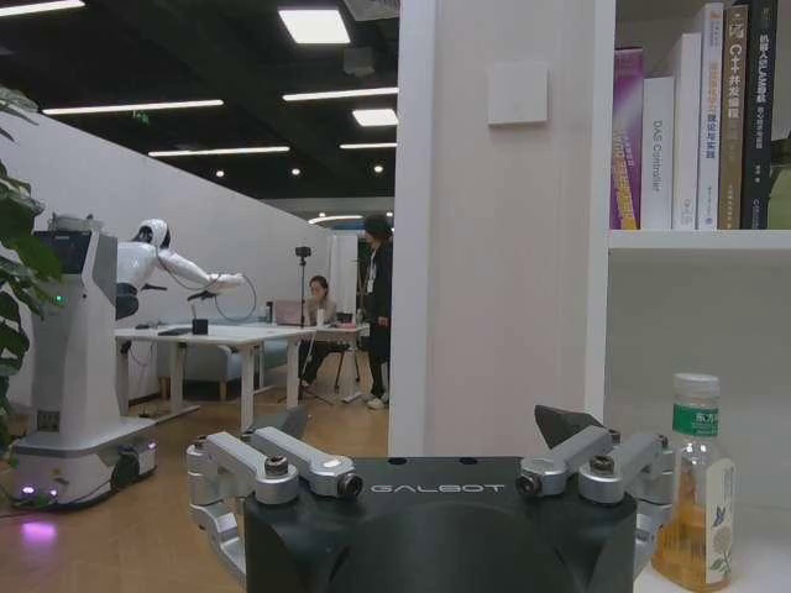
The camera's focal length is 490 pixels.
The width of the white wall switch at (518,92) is 0.085 meters.
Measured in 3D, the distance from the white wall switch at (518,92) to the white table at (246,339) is 2.617 meters.
